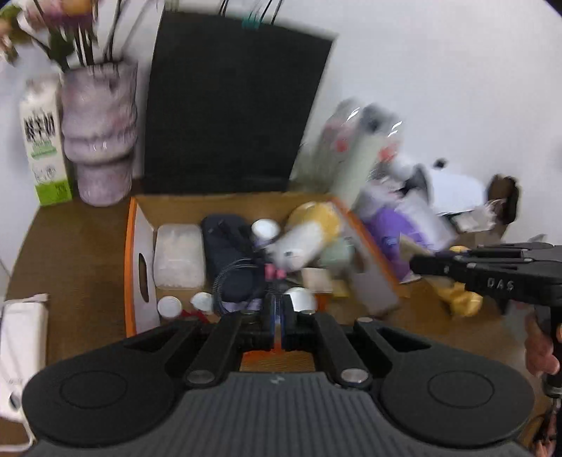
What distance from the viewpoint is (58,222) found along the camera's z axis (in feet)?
1.075

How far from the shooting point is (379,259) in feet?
1.172

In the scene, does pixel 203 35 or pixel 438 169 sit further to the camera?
pixel 438 169

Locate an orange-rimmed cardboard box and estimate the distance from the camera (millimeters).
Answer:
(131,246), 276 millimeters

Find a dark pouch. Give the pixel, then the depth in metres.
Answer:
[232,253], 0.347 metres

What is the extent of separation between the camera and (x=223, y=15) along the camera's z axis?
24.8 centimetres

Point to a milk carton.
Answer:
[44, 141]

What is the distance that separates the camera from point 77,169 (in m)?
0.341

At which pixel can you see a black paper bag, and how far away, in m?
[232,105], 0.347 m

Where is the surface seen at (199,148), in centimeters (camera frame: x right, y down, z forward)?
(-12.3, -13.4, 37.9)

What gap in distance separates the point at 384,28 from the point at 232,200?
46.2cm

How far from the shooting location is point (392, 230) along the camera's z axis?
44.7cm

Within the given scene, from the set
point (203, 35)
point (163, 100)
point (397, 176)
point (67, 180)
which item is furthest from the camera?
point (397, 176)

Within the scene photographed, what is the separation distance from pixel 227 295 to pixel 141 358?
10.11 inches

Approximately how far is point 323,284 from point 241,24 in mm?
375

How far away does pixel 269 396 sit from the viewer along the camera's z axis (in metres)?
0.052

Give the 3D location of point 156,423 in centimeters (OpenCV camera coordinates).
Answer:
(-2.5, 3.9, 3.9)

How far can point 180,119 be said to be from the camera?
33.7cm

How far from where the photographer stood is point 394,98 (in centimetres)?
51.3

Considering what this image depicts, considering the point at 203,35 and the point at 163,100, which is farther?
the point at 163,100

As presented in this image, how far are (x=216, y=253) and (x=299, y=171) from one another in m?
0.281

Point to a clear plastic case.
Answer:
[179,257]
